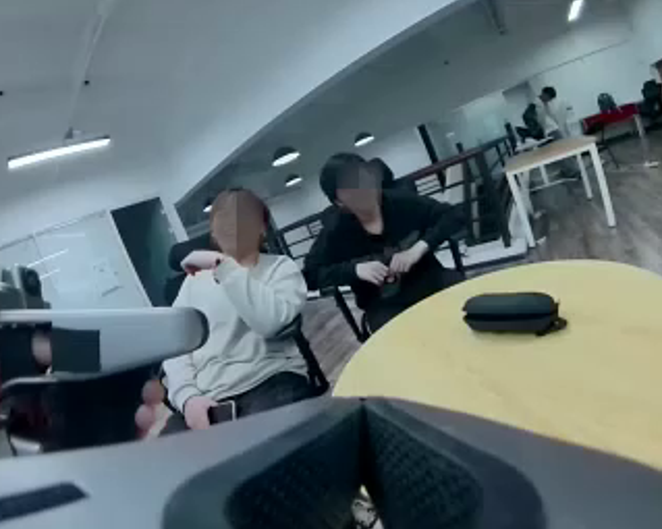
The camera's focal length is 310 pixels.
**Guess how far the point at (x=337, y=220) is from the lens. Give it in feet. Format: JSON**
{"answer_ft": 4.1}

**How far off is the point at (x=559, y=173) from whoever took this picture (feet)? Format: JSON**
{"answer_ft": 12.7}

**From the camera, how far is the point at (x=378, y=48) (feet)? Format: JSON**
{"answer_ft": 7.5}

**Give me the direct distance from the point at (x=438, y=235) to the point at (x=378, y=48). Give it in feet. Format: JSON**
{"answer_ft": 6.8}

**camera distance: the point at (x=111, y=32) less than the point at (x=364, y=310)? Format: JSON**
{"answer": false}

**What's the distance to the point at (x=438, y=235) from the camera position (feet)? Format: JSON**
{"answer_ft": 3.8}

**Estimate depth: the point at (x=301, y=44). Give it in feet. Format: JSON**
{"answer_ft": 8.5}

